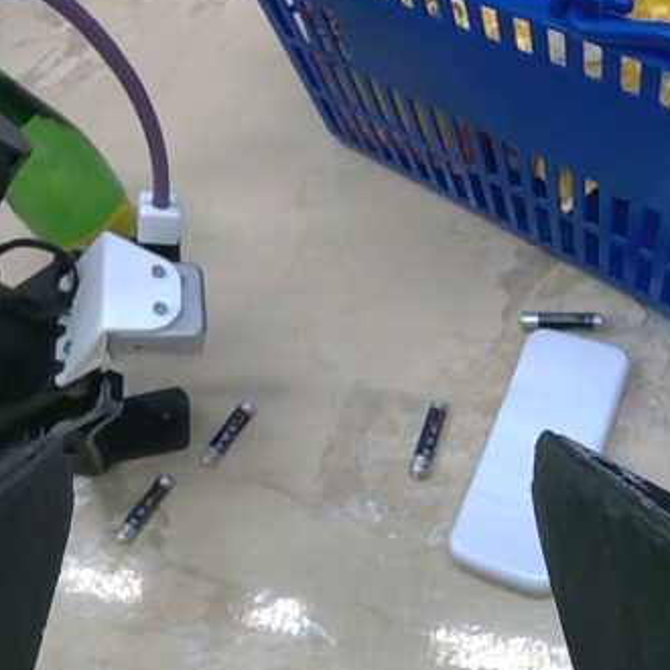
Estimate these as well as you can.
To line the gripper up with the battery seen at <157, 494>, it needs to move 8 cm left.
Ignoring sideways offset, the battery seen at <157, 494> is ahead of the fingertips along the gripper's pointing direction by 15 cm.
